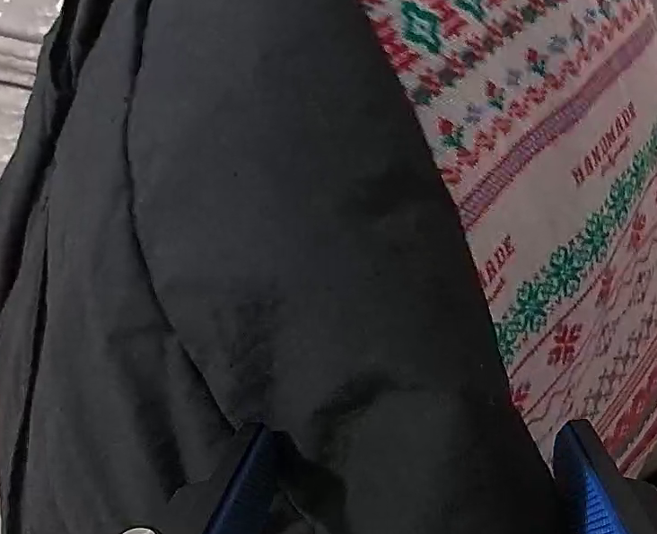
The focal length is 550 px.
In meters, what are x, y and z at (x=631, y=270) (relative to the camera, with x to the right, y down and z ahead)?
(0.117, 0.001, 0.192)

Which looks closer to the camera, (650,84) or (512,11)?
(512,11)

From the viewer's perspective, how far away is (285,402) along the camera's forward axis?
12.0 cm

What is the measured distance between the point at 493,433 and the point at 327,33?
0.099 metres

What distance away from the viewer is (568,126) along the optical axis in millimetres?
156

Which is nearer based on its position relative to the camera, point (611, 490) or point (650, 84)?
point (611, 490)

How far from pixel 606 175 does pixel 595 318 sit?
5.4 cm

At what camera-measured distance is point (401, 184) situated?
11.9 centimetres

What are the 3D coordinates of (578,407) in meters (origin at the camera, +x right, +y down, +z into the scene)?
(0.097, 0.055, 0.197)

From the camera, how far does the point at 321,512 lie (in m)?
0.112

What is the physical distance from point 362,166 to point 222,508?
0.075 meters

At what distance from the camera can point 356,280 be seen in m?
0.114

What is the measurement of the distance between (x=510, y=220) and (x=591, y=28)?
0.070 m

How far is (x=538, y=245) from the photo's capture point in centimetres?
16.3

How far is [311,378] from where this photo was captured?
11.6 cm

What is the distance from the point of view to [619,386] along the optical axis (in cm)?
21.1

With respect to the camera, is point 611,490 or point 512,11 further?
point 512,11

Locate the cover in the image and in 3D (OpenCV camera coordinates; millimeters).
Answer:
(551,108), at (66, -49, 152)
